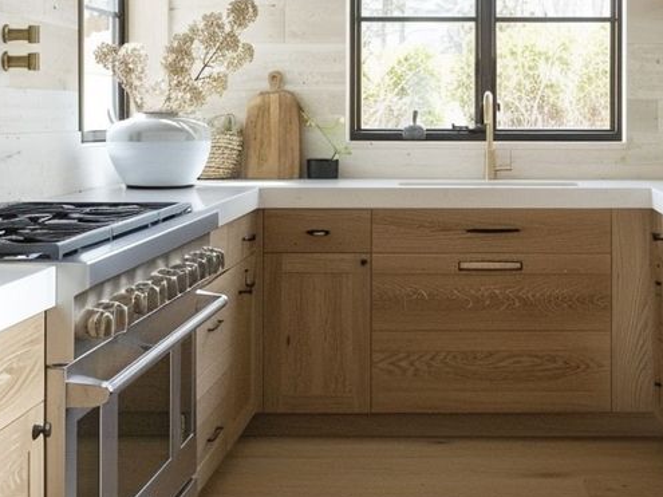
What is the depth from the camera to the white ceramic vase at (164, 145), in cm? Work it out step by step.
Edge pixels: (105, 146), (210, 146)
Actual size parallel to the image plane: about 34.1 cm
Size in the image = 210 - 105 = 105 px
Focal length: about 1070 px
Depth = focal length * actual size / size in the image = 1070 * 34.1 / 105 = 347.5 cm
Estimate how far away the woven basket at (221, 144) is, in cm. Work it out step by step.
Edge pixels: (232, 115), (217, 180)
Actual size parallel to the image plane: about 26.4 cm
Size in the image = sqrt((232 - 217)^2 + (180 - 115)^2) = 67 px
Depth = focal length * actual size / size in the image = 1070 * 26.4 / 67 = 421.6 cm
